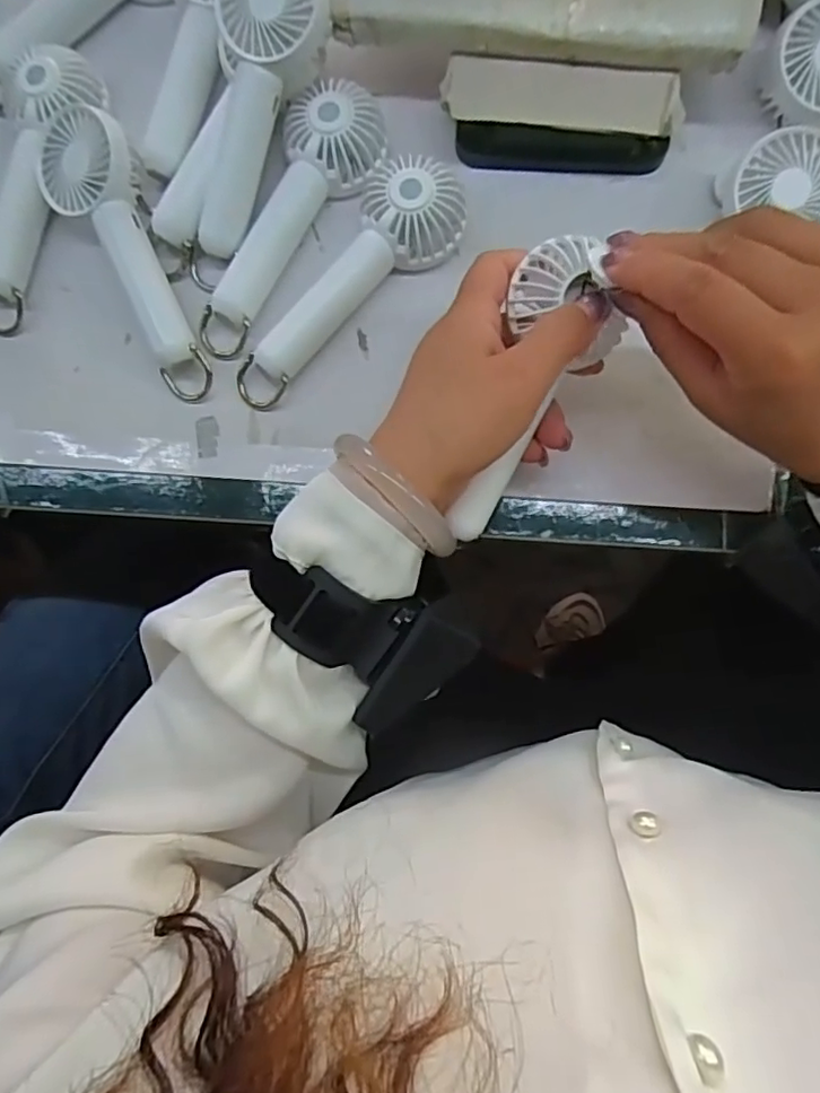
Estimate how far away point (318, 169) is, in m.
0.353
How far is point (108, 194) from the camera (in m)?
0.343
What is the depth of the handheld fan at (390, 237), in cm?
36.1
